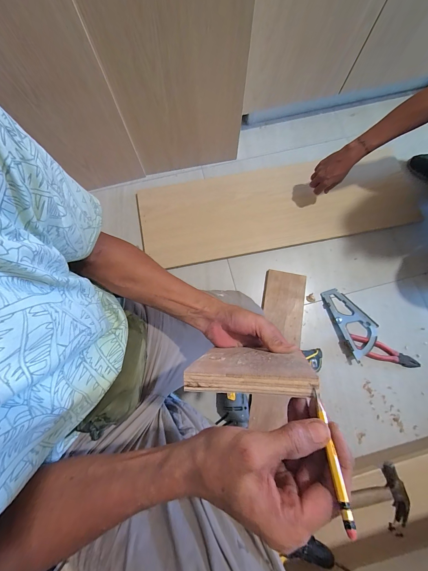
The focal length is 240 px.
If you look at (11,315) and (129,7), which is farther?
(129,7)

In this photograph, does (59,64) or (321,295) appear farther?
(321,295)

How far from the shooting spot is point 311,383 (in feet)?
0.782

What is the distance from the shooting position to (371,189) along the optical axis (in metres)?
0.851

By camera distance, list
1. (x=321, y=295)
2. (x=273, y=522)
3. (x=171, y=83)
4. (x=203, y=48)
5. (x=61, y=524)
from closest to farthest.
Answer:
(x=273, y=522) < (x=61, y=524) < (x=203, y=48) < (x=171, y=83) < (x=321, y=295)

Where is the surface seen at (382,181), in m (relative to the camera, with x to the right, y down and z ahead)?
(0.619, -0.386, 0.870)

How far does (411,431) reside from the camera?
2.343 feet

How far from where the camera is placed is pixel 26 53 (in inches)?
18.69

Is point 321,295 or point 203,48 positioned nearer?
point 203,48

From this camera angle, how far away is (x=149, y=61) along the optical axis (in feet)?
1.859

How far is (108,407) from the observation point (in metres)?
0.367

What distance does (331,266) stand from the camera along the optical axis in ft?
2.649

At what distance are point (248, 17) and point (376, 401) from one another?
101.9 cm

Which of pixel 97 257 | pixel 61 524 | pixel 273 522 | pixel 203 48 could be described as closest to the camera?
pixel 273 522

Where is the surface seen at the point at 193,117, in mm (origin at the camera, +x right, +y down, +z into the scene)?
(-62, -515, 714)

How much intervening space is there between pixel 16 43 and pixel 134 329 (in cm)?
61.1

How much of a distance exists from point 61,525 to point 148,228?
75.4 centimetres

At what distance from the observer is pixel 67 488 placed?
26.0 centimetres

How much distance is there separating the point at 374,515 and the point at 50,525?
0.685 meters

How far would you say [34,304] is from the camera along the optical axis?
0.213 metres

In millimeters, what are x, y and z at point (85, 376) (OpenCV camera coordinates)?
(-164, 116, 308)

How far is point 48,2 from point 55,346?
2.073 ft

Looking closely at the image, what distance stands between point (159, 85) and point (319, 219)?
2.075 ft
